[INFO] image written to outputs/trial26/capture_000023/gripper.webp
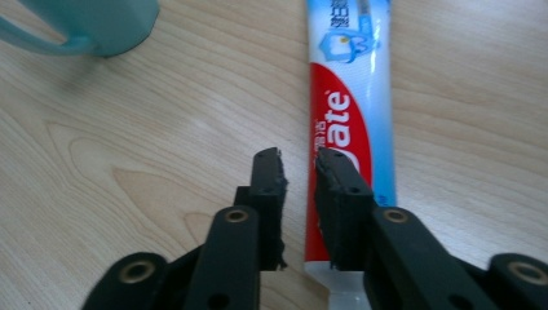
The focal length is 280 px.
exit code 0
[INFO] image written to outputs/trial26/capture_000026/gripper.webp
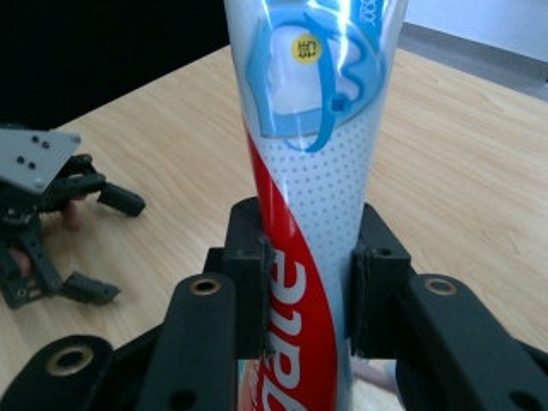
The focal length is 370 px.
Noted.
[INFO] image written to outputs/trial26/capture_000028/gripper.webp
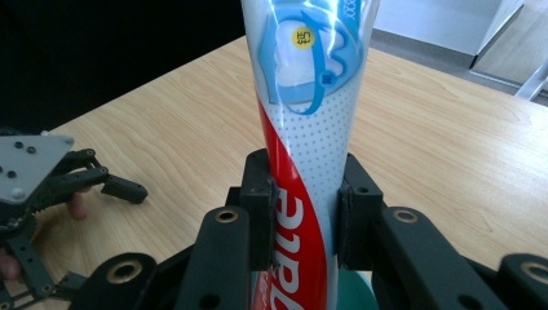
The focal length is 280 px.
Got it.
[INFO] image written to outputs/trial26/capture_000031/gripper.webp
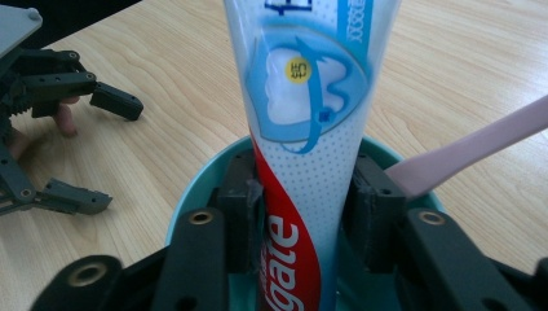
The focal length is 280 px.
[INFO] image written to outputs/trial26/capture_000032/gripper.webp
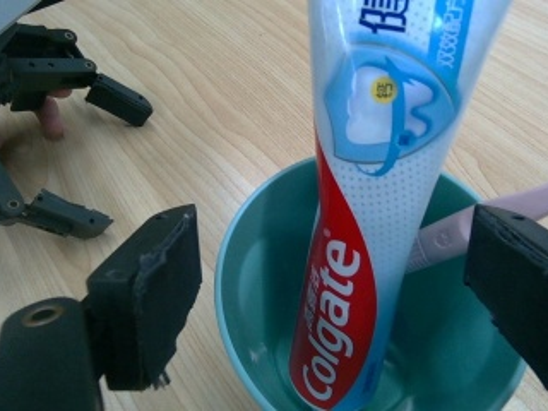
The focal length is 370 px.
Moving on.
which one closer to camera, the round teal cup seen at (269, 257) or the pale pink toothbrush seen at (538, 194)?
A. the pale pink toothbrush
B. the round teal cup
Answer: A.
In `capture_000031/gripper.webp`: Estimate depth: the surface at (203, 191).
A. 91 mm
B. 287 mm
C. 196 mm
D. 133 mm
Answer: A.
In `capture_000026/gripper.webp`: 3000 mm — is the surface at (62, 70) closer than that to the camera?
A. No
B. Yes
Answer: B.
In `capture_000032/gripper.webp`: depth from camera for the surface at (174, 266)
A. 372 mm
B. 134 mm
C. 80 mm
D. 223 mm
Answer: C.
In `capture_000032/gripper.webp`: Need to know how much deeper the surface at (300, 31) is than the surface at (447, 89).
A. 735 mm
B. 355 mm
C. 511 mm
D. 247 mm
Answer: D.
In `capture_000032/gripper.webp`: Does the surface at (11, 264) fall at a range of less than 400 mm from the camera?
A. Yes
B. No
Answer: A.
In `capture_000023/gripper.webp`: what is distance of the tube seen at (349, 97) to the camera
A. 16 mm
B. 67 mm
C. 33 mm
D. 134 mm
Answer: D.
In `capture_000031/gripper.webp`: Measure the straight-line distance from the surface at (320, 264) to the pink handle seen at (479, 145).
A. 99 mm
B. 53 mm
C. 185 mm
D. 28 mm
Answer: B.
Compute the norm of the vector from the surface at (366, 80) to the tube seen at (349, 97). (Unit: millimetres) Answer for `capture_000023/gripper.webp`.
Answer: 14 mm
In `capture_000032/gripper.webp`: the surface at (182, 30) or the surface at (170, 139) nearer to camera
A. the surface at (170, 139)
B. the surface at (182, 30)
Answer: A.
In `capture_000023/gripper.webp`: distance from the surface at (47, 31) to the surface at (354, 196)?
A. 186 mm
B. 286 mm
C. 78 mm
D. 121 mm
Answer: B.
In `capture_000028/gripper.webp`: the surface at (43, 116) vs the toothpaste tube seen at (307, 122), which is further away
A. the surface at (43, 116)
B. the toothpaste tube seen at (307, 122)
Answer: A.
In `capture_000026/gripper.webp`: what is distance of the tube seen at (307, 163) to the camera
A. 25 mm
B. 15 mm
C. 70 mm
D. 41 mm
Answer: C.
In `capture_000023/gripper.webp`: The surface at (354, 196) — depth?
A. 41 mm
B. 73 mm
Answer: B.
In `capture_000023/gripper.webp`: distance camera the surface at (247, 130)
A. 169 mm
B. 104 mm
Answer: A.
